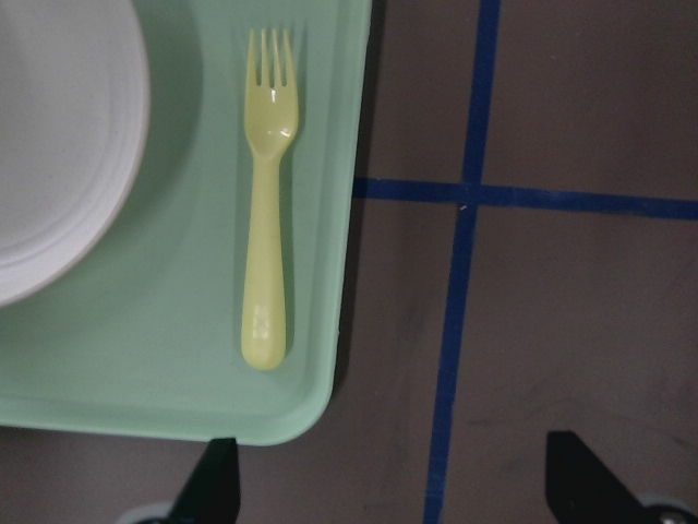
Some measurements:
From this vantage point, how far off is the surface at 568,204?

25.4 centimetres

What is the true 3D distance from the surface at 510,99 to the surface at 485,357?

13.0 centimetres

Find the distance between the surface at 16,192 and the camera.

24.2 centimetres

Depth of the surface at 485,357 from the viewer?

26.4 centimetres

how about the surface at 131,492, is it farther than 18 centimetres from the camera
Reply YES or NO.

YES

Depth estimate for the surface at 316,460, please.

26.9 centimetres

Please tell me the depth of the surface at 510,99 as seen from the camera.

24.6 centimetres

Range to the surface at 459,329?

26.1 centimetres

